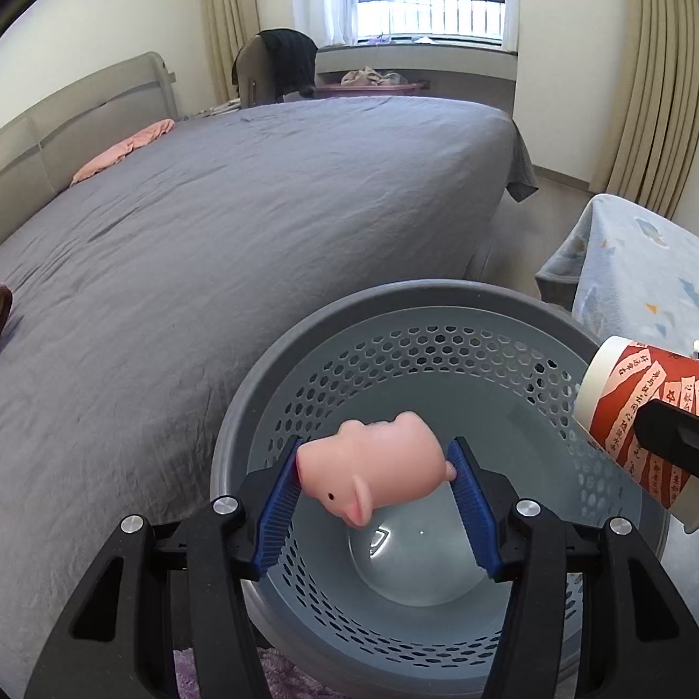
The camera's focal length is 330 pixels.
Query: Suppose the right side of the image were blacked out. Would the part of the grey cover seen at (157,277) be hidden?
Result: No.
Query: For a person facing the camera, which one is on their left, the red-and-white paper cup seen at (629,372) or the pink pig toy seen at (360,469)?
Result: The red-and-white paper cup.
Query: Does moving the red-and-white paper cup seen at (629,372) rightward, as the camera sees it, eat into the gap between it and the pink pig toy seen at (360,469)?
Result: No.
